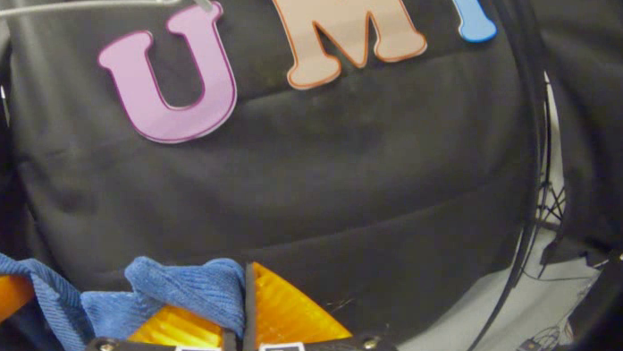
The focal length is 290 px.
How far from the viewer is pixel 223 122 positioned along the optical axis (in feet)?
1.80

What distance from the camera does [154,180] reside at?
554mm

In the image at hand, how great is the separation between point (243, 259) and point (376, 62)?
569mm

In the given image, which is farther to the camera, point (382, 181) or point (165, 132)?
point (382, 181)

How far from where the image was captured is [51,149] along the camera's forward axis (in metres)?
0.47

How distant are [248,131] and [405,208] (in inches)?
16.02

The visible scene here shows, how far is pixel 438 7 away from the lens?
0.55 metres

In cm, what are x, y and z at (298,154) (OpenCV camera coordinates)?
(-2.5, -4.8, 58.5)

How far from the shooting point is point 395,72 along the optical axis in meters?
0.57

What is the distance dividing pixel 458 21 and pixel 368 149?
1.489 ft

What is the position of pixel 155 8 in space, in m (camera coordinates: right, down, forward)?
(-0.318, -0.417, 0.458)

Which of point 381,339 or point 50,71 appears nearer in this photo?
point 381,339

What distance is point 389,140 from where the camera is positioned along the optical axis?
0.61m

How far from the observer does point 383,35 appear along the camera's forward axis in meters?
0.54

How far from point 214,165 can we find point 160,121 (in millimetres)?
158

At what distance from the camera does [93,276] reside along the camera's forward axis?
513mm

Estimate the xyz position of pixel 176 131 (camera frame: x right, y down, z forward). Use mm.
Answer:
(-278, -103, 540)

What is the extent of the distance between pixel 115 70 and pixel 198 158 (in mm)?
301

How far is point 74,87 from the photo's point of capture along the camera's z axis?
464mm

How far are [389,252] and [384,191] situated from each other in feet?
0.57

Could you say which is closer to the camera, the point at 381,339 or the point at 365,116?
the point at 381,339
